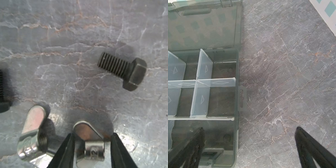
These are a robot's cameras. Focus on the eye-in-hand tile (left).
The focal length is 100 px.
the point at 157,142 / the silver wing nut at pixel 94,149 distance: 6.5 cm
the silver wing nut at pixel 94,149 distance from viewpoint: 9.0 cm
nearest pick (the point at 89,1, the point at 15,141): the point at 89,1
sensor-to-point at 145,10 distance: 7.9 cm
camera-to-point at 157,142 distance: 9.7 cm
the point at 19,79 range from camera: 9.3 cm
camera-to-point at 121,102 distance: 9.2 cm
the point at 110,115 depth from viewpoint: 9.5 cm
